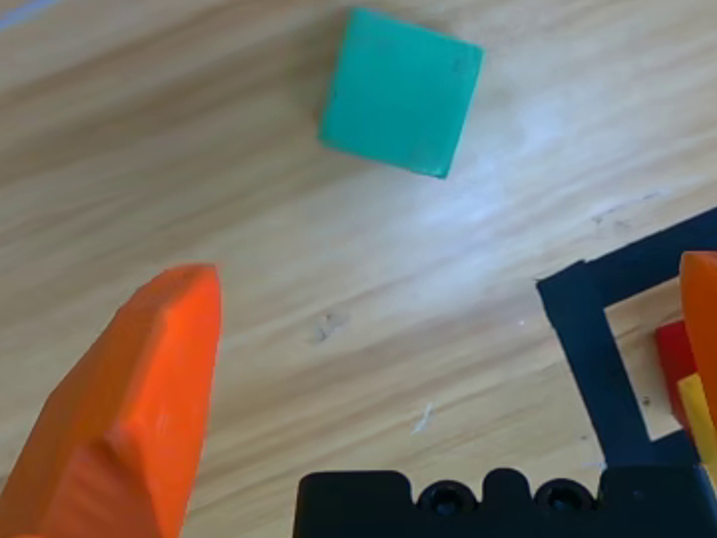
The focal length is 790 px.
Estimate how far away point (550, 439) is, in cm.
30.8
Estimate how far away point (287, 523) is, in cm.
30.9
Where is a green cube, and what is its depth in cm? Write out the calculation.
Location: (401, 88)
Edge pixels: (377, 161), (420, 26)
Size in the image = √((420 − 377)² + (161 − 26)²) = 142 px
Actual size ≈ 4.0 cm
Depth = focal length × actual size ÷ size in the image = 790 × 4.0 ÷ 142 = 22.3 cm
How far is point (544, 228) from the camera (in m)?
0.283
